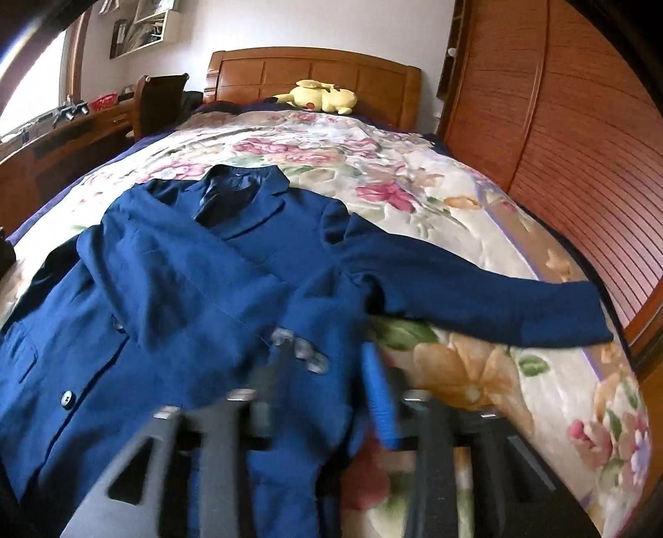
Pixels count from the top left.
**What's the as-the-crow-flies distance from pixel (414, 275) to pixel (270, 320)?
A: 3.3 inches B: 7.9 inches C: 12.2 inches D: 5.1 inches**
D

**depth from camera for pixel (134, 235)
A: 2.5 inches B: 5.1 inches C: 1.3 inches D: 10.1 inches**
D

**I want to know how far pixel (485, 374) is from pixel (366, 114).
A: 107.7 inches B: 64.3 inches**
B

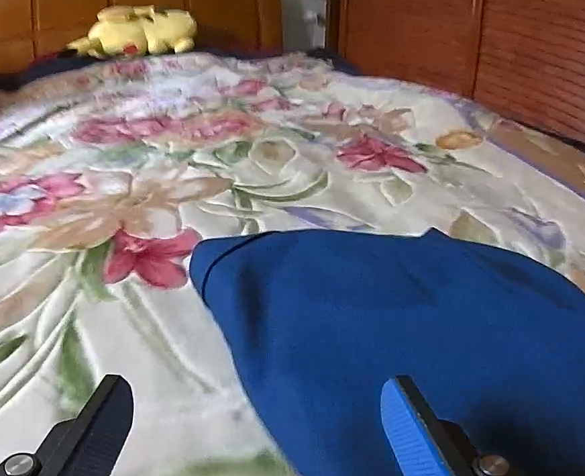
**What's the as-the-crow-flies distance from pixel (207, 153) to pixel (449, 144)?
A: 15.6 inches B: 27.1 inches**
A

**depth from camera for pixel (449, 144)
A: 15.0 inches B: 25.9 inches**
B

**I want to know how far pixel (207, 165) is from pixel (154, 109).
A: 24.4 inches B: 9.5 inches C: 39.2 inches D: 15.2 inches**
D

